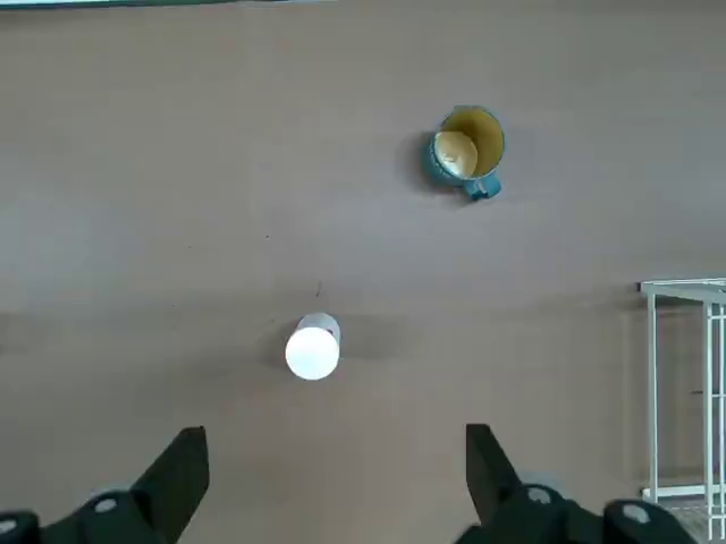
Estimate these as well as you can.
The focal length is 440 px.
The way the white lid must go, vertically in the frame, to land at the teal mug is up.
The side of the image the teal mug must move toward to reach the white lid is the left.
